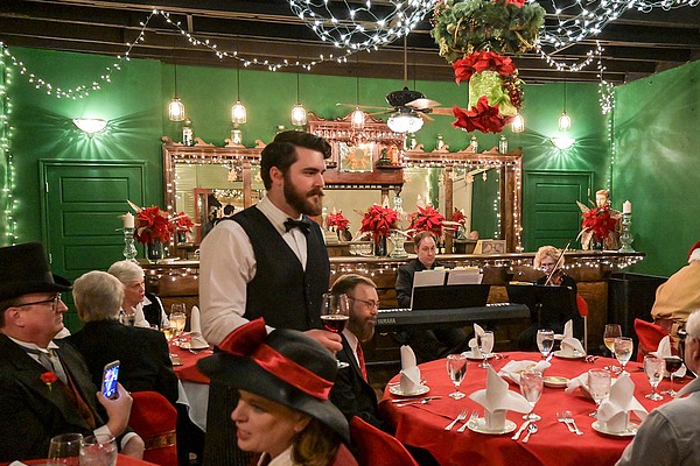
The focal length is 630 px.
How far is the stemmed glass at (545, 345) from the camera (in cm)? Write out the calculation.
Edges: (547, 329), (545, 360)
Real span ≈ 17.0 cm
Apparent span = √((547 - 545)² + (360 - 329)²) = 31 px
Distance = focal length · real span / apparent span = 630 · 17.0 / 31 = 345.5 cm
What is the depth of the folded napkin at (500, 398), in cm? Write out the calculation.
Edges: (486, 367), (531, 411)
Real span ≈ 26.3 cm
Apparent span = √((531 - 486)² + (411 - 367)²) = 63 px
Distance = focal length · real span / apparent span = 630 · 26.3 / 63 = 263.0 cm
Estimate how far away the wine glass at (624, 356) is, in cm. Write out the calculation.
Edges: (623, 337), (623, 372)
Real span ≈ 18.5 cm
Apparent span = 372 - 337 = 35 px
Distance = focal length · real span / apparent span = 630 · 18.5 / 35 = 333.0 cm
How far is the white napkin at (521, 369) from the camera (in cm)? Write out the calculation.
Edges: (500, 369), (550, 367)
Real span ≈ 27.4 cm
Apparent span = √((550 - 500)² + (369 - 367)²) = 50 px
Distance = focal length · real span / apparent span = 630 · 27.4 / 50 = 345.2 cm
